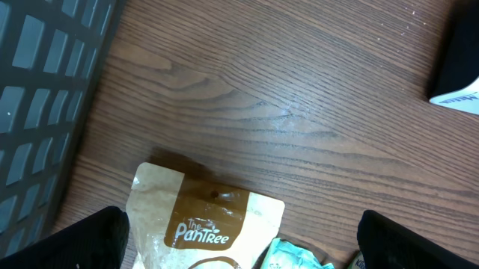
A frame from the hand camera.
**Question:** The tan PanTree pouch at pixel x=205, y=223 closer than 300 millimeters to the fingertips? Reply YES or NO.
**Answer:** YES

